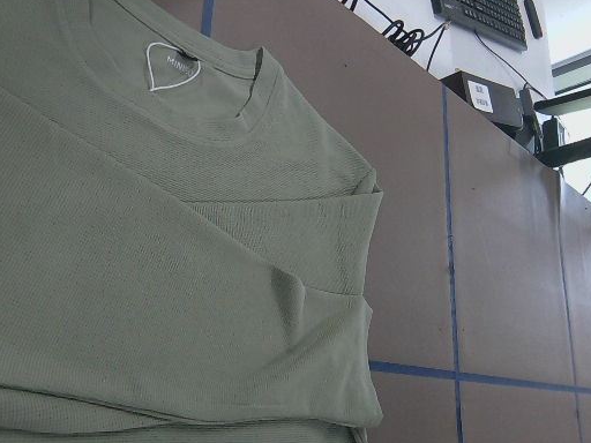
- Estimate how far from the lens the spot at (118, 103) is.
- roughly 383 millimeters
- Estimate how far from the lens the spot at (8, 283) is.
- roughly 302 millimeters
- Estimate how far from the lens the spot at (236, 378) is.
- roughly 400 millimeters
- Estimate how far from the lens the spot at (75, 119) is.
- roughly 356 millimeters
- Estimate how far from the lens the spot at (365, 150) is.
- roughly 603 millimeters
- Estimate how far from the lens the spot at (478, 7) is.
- roughly 1192 millimeters
